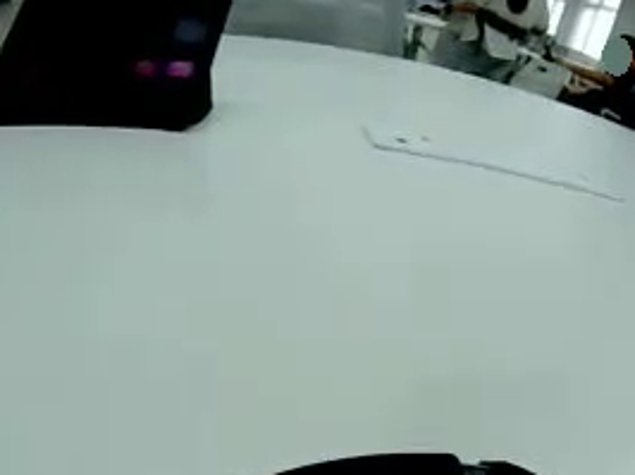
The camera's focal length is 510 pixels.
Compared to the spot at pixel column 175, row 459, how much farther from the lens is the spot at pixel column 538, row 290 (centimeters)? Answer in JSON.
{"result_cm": 13.6}

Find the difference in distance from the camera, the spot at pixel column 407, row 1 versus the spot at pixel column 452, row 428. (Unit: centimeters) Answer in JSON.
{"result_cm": 87.2}

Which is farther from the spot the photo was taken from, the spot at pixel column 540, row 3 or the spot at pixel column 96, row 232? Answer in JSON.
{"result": "spot at pixel column 540, row 3"}

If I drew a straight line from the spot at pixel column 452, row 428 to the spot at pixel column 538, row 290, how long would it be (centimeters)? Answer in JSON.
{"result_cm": 14.3}

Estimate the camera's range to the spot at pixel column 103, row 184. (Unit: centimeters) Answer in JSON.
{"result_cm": 32.2}

